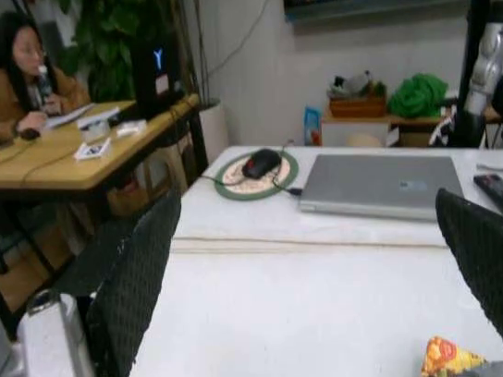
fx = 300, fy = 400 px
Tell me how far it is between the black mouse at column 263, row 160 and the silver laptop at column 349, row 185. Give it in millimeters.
243 mm

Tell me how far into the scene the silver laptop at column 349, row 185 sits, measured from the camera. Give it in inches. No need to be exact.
25 in

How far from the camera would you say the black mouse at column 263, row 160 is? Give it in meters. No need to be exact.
0.79 m

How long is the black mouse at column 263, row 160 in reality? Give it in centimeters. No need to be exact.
10 cm

